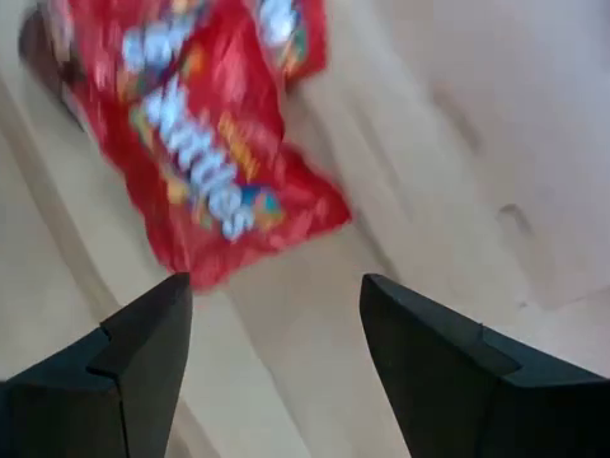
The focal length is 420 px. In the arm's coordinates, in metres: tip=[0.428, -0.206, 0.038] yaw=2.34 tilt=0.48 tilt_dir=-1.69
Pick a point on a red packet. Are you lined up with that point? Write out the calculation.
Red packet: pixel (201, 167)
Where the gripper would land: (310, 281)
Error right in the picture ~ -0.029 m
Error up in the picture ~ 0.036 m
Picture right, in the arm's axes = (cos(yaw), sin(yaw)) = (cos(2.34), sin(2.34)) = (-0.696, 0.718)
Picture up, in the arm's axes = (-sin(yaw), cos(yaw)) = (-0.718, -0.696)
Move = error right * picture right + error up * picture up = -0.029 * (-0.696, 0.718) + 0.036 * (-0.718, -0.696) = (-0.006, -0.046) m
Goal = tip + move = (0.428, -0.206) + (-0.006, -0.046) = (0.422, -0.252) m
Distance to move = sqrt((-0.006)**2 + (-0.046)**2) = 0.046 m
Lined up (within 0.02 m)? 0.046 >= 0.02, so no
